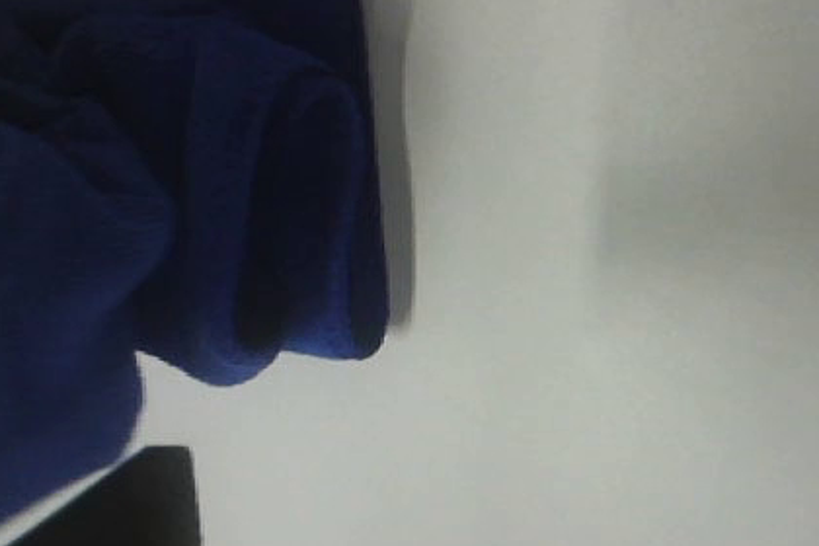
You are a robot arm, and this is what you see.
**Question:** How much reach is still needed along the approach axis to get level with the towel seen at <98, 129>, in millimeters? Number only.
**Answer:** 75

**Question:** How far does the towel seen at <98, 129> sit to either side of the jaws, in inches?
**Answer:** 2.9 to the left

